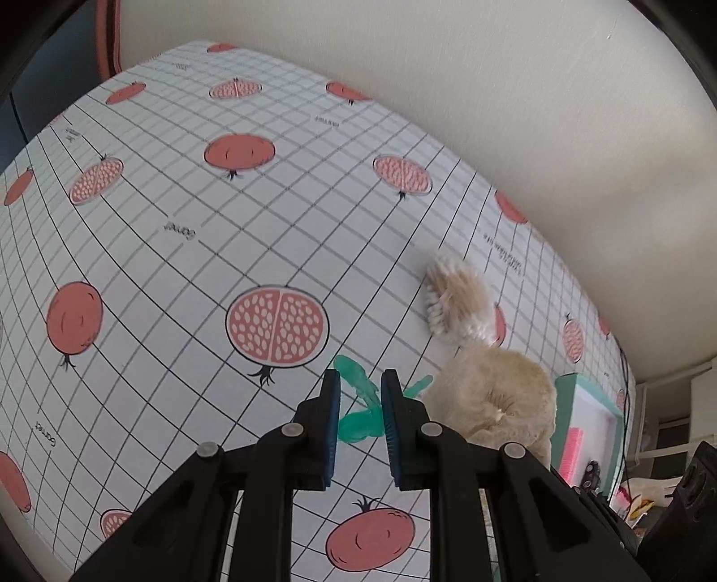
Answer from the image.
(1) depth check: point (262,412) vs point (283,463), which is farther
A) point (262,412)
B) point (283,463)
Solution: A
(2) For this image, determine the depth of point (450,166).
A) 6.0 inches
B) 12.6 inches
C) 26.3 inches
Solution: B
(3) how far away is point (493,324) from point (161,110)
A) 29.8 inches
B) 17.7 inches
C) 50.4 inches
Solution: B
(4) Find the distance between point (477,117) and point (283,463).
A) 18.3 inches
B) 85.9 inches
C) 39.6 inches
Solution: A
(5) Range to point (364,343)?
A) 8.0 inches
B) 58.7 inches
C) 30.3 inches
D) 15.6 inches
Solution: A
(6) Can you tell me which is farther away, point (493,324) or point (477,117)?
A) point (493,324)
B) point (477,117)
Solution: B
